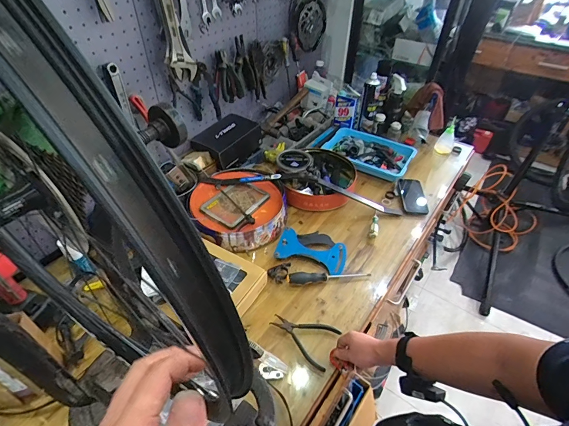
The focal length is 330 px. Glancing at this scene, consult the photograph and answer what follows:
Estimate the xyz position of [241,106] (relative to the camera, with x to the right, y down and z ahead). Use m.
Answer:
(-0.161, -0.396, 1.230)

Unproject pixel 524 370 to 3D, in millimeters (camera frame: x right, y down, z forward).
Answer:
(283, 185, 390)

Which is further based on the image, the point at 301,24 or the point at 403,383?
the point at 301,24

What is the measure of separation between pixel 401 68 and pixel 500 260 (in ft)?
4.560

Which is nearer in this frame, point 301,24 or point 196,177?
point 196,177

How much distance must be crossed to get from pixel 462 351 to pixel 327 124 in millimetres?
1138

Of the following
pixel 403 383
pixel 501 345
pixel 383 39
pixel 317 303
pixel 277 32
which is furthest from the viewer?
pixel 383 39

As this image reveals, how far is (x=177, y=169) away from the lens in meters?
0.996

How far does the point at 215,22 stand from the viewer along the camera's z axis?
977 millimetres

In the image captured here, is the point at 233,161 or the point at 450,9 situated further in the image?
the point at 450,9

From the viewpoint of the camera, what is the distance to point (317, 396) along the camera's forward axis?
2.239ft

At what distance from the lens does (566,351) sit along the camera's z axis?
330 millimetres

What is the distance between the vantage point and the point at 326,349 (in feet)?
2.454

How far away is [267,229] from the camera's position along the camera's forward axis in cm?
94.4

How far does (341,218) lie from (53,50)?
2.785 feet

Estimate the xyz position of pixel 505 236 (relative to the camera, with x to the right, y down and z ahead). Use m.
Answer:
(1.384, 0.149, 2.078)

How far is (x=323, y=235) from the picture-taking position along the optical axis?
99.2cm

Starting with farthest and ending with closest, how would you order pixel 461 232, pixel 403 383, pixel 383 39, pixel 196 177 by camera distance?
pixel 461 232 > pixel 383 39 > pixel 196 177 > pixel 403 383

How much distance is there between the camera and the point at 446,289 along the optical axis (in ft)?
6.131

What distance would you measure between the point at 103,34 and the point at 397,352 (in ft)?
3.062

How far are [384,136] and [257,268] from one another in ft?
2.894

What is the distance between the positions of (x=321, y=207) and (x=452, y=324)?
1147 millimetres

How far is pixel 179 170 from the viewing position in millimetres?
1001
